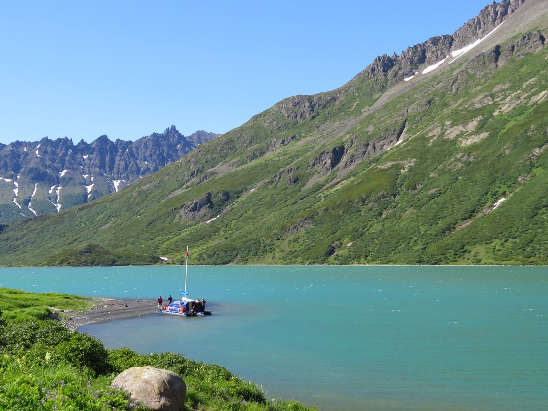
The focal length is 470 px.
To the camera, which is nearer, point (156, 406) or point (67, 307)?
point (156, 406)

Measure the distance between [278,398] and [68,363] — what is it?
1359 centimetres

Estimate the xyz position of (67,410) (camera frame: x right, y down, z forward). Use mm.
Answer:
(-4951, 4911, 11089)

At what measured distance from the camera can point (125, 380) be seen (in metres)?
16.7

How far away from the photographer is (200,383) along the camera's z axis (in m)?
22.2

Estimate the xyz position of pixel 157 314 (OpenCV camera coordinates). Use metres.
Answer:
(-18.86, 17.72, 75.44)

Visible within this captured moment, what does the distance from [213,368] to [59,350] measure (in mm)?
9194

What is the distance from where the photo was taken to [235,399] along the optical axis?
2099 centimetres

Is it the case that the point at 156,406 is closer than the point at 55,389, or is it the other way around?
the point at 55,389

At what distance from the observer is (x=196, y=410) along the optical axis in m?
19.5

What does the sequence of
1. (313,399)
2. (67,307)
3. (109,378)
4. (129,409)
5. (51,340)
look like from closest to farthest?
(129,409) → (109,378) → (51,340) → (313,399) → (67,307)

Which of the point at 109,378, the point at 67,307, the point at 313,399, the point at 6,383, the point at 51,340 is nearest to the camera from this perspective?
the point at 6,383

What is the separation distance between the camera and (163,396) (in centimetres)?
1626

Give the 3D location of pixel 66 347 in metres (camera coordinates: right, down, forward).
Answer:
(-9.12, 6.24, 20.45)

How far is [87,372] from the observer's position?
59.5 ft

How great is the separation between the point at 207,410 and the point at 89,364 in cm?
555

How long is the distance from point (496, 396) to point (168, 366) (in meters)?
19.8

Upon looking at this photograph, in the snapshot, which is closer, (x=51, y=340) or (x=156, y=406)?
(x=156, y=406)

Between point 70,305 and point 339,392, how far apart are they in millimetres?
61201

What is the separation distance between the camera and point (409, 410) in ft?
85.5

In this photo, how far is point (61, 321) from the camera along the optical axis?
2310 inches

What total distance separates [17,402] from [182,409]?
8331mm

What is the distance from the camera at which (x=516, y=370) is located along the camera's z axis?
3509cm
